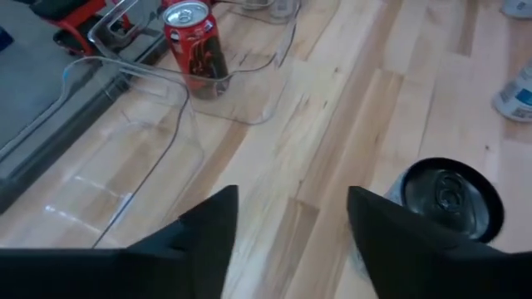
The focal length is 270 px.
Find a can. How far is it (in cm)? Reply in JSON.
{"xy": [191, 29], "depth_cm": 31.6}
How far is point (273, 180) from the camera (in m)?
0.339
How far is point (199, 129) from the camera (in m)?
0.389
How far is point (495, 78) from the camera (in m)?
0.405
